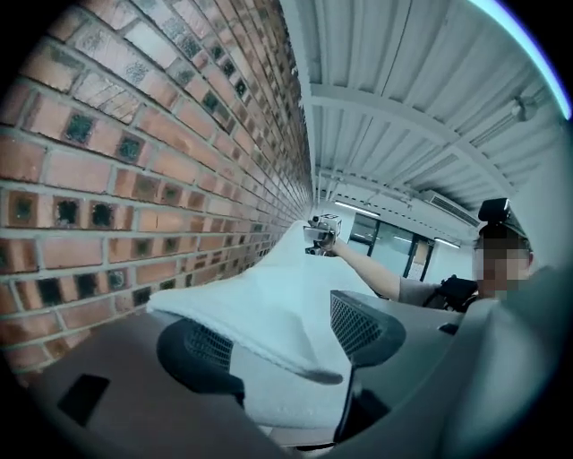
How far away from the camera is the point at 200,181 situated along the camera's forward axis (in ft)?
1.020

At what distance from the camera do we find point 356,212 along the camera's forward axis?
411.4cm

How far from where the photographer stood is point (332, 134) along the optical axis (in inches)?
63.08

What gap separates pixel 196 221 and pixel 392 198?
3.115 metres

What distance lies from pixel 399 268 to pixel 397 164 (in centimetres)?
413.0

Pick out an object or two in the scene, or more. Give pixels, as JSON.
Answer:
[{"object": "cloth", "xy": [268, 305]}]

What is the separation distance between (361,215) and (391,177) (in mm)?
2412

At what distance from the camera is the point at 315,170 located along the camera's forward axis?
2305mm

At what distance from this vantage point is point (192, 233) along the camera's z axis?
33.4cm

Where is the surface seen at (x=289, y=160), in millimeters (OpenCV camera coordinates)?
(28, -481, 905)

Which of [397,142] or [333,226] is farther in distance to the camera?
[397,142]

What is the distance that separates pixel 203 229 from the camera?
1.211 feet

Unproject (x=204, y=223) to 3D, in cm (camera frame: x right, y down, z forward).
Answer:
(-24.0, -1.2, 36.7)

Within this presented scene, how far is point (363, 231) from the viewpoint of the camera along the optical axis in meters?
4.256

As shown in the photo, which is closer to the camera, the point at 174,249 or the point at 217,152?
the point at 174,249

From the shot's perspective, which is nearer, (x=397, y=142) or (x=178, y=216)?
(x=178, y=216)

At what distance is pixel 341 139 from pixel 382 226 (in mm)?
3810

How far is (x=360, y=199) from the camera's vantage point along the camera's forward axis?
12.538ft
